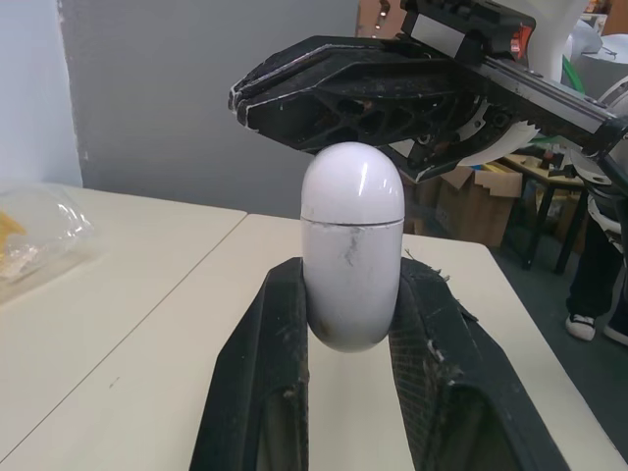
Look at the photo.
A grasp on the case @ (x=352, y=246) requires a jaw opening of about 0.021 meters.
